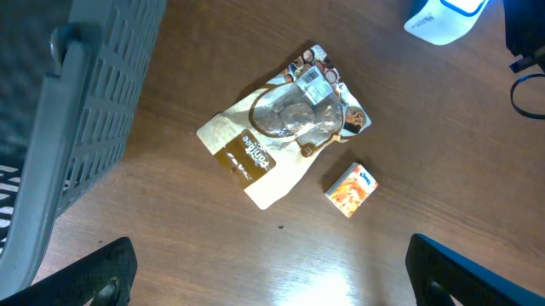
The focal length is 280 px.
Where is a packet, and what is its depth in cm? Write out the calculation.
Location: (266, 138)
Opposite edges: (228, 171), (345, 85)
Apparent span = √((345 - 228)² + (171 - 85)²) = 145 px
Physical span ≈ 22.5 cm
Depth = focal length × physical span / apparent span = 280 × 22.5 / 145 = 43.4 cm
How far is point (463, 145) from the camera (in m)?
0.511
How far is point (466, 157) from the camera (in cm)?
51.5
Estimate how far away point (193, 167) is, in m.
0.417
